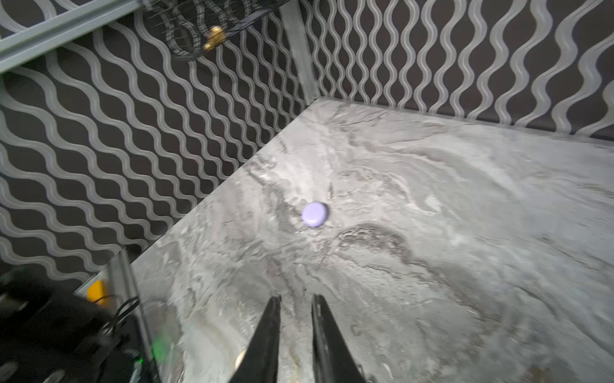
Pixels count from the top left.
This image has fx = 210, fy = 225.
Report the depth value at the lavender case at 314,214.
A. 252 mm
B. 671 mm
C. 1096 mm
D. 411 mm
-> D
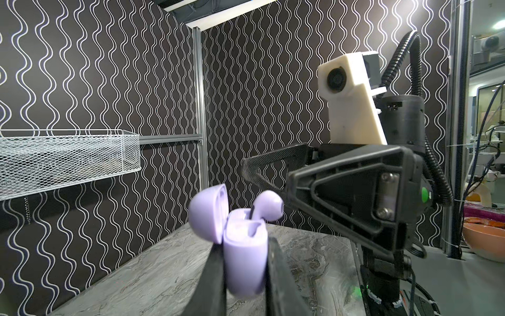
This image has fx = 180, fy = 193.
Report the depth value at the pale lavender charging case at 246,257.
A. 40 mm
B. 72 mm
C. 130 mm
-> B
